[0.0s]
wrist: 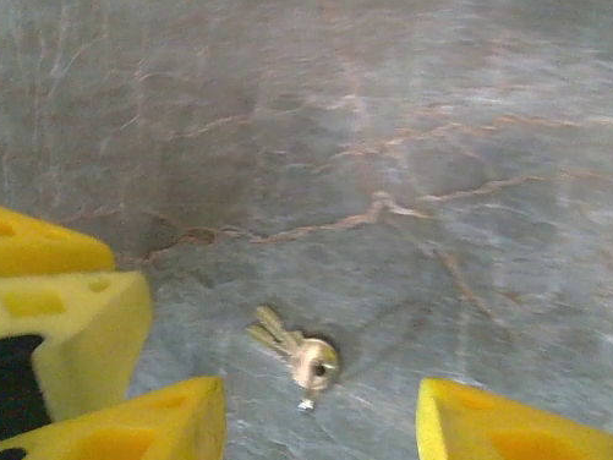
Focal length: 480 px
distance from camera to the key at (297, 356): 14.6cm
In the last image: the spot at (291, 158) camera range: 14.0cm
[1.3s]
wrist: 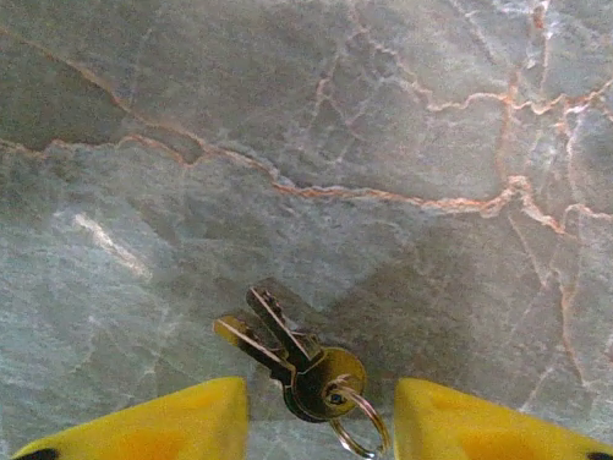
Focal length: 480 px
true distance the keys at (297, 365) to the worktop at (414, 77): 5.5cm
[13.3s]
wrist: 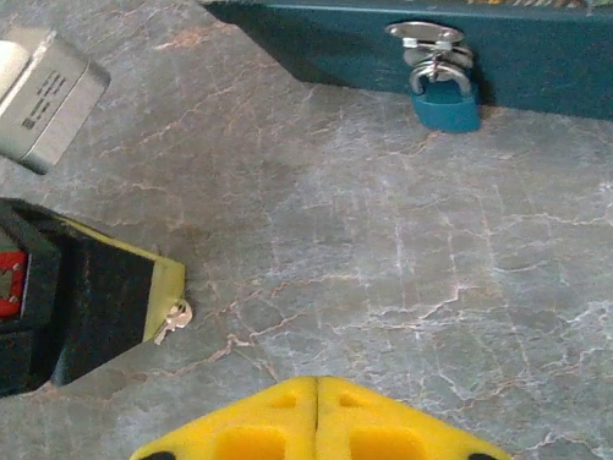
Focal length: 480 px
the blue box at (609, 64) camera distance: 12.7cm
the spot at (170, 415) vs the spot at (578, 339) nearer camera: the spot at (578, 339)
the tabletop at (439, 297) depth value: 18.7cm
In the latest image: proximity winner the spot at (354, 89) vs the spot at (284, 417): the spot at (284, 417)
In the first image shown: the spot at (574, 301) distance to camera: 11.7cm
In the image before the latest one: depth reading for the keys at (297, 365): 8.9cm
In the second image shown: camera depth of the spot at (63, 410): 9.7cm
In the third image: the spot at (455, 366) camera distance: 18.2cm
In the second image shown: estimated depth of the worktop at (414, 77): 7.7cm
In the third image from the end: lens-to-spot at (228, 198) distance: 14.9cm
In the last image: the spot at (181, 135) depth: 25.3cm
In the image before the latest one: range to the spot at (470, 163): 8.1cm
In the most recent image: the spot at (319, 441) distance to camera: 6.7cm
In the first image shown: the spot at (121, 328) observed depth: 10.4cm
